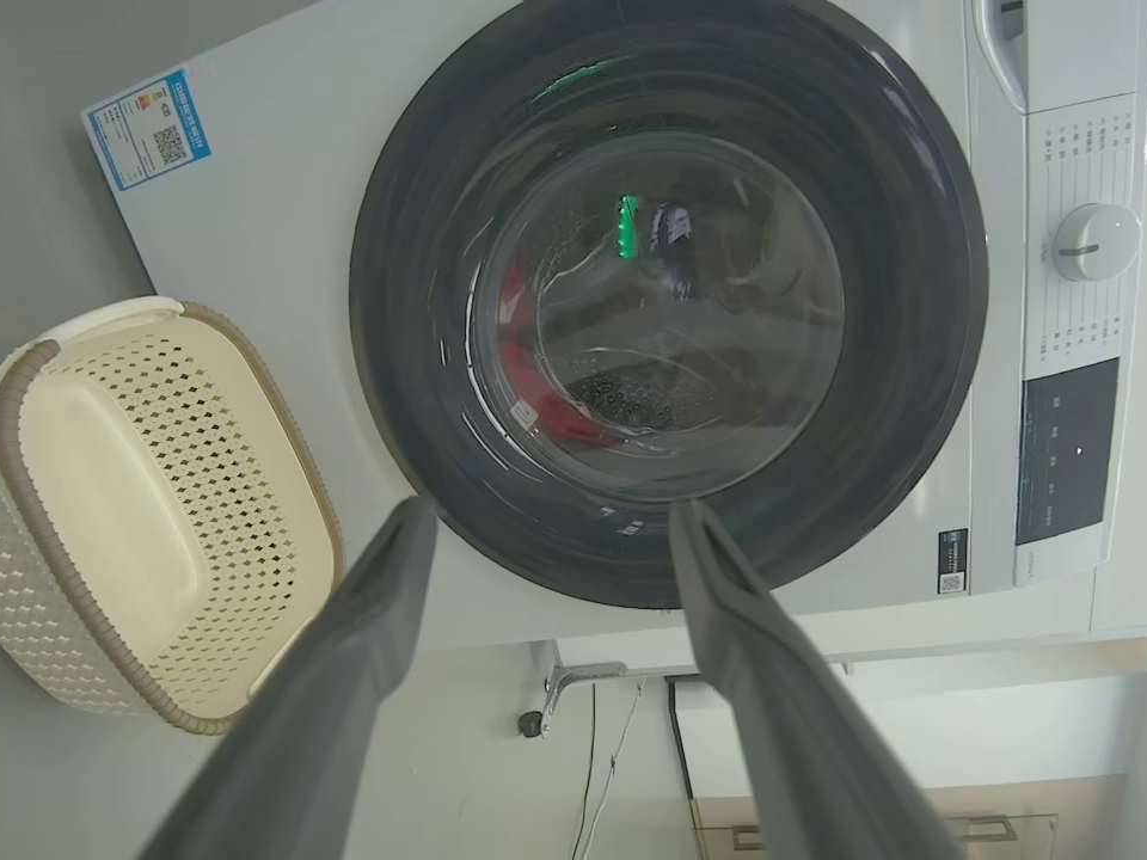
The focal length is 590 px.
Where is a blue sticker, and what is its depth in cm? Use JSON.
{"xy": [149, 133], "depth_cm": 44.7}
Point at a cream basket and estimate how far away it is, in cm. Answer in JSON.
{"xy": [112, 487], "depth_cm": 49.9}
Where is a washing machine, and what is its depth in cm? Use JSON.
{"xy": [638, 252], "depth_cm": 49.4}
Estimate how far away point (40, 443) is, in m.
0.46
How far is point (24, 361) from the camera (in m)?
0.30
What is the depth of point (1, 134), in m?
0.47
